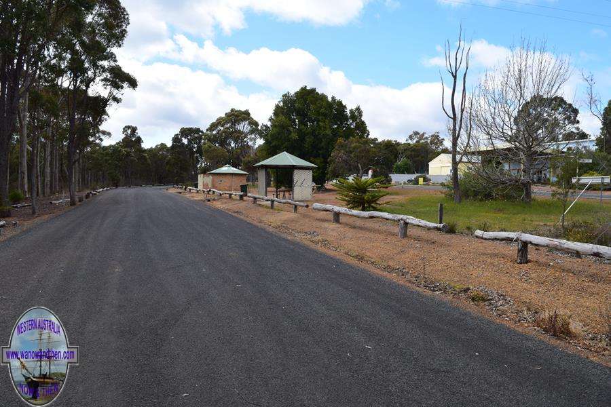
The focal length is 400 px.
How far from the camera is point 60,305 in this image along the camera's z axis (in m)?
5.35

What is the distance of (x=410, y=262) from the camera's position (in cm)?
865

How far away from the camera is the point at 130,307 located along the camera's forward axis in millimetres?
5332

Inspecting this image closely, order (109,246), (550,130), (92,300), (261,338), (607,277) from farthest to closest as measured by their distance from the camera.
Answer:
(550,130), (109,246), (607,277), (92,300), (261,338)

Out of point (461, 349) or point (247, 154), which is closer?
point (461, 349)

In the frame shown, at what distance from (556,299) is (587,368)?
7.32 ft

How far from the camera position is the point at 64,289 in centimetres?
604

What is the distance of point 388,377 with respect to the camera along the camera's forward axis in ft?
12.0

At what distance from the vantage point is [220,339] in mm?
4402

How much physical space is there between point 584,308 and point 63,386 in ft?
20.8

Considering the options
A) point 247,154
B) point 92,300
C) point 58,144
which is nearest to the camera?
point 92,300

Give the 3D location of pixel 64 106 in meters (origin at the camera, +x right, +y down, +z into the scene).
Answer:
(-21.29, -8.56, 35.38)

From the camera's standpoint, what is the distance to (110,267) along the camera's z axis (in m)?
7.49

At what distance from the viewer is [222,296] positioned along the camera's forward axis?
5.91m

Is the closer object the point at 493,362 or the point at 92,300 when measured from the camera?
the point at 493,362

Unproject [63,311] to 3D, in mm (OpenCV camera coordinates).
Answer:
(-3113, 1384, 5145)

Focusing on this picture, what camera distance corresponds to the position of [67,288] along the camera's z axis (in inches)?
239

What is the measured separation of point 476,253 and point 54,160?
45.7 m

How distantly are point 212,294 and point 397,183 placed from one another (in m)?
50.2

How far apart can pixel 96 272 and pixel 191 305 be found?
2.71 metres

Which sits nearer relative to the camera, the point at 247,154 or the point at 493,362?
the point at 493,362

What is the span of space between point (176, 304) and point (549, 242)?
6.51 meters

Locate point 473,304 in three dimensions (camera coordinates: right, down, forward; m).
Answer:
(2.56, 1.55, 6.10)
